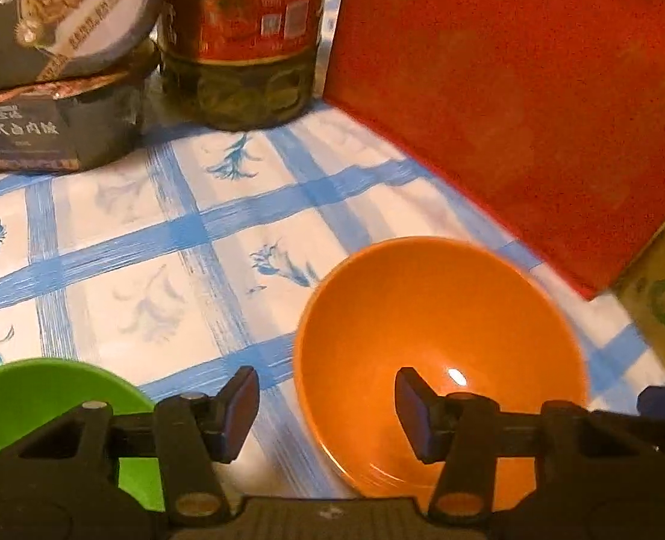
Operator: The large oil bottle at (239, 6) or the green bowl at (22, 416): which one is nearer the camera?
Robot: the green bowl
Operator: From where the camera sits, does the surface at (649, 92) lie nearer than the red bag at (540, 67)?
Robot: yes
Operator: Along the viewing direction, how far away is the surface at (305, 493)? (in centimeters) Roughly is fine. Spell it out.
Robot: twenty-two centimetres
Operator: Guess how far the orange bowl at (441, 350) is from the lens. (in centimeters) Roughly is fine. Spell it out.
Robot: twenty-five centimetres
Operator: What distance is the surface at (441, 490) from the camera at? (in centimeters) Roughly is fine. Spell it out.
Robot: six centimetres
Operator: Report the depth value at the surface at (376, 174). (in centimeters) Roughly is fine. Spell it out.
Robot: thirty-eight centimetres
